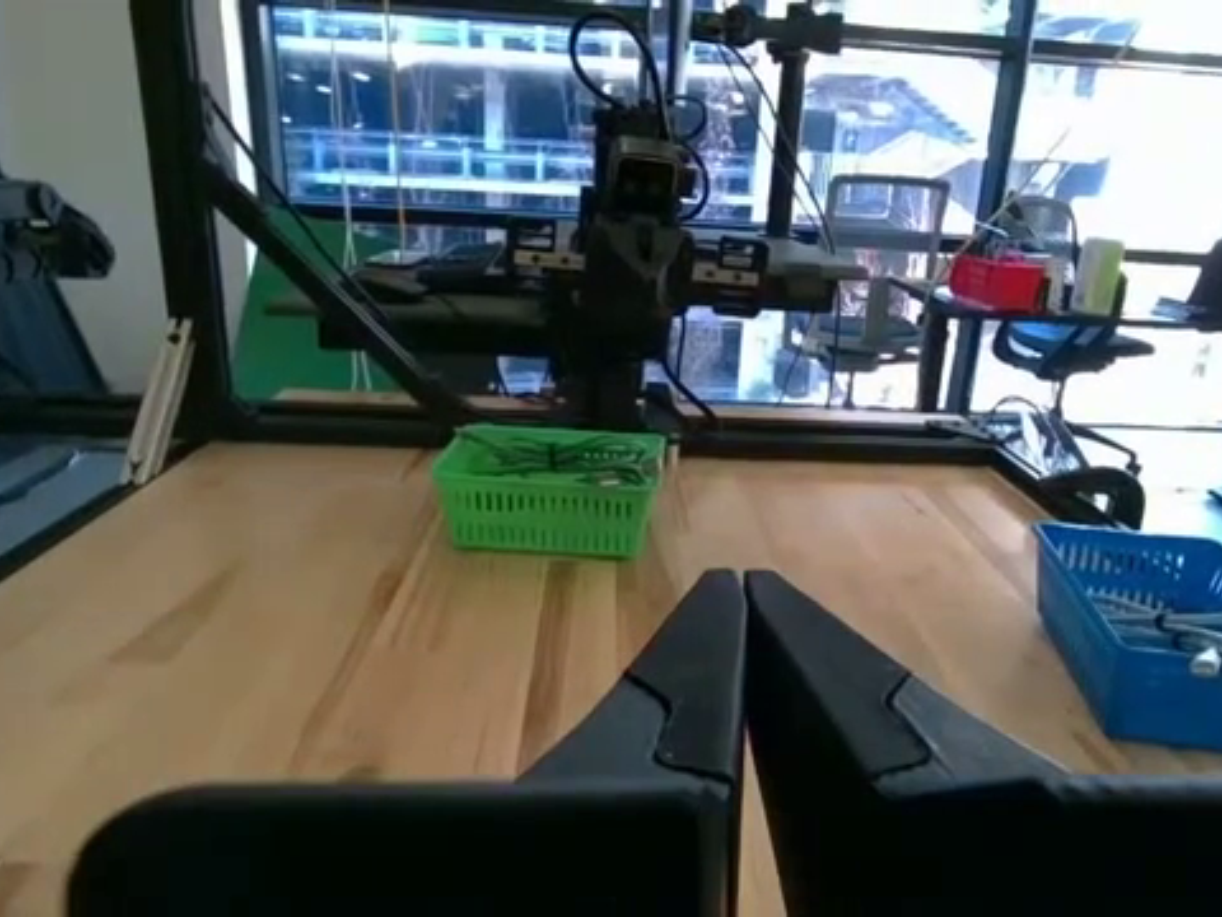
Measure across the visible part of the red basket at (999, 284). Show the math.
True size ~ 26.1 cm
Edges: (949, 279), (1041, 289)
Size in pixels = sqrt((1041 - 949)**2 + (289 - 279)**2) = 93 px
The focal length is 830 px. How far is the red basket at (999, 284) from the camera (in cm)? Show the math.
Distance from the camera = focal length * true size / size in pixels = 830 * 26.1 / 93 = 232.9 cm
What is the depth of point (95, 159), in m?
2.814
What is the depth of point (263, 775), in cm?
34.5
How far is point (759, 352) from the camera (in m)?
3.186
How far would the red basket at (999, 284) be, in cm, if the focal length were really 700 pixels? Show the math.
Distance from the camera = focal length * true size / size in pixels = 700 * 26.1 / 93 = 196.5 cm
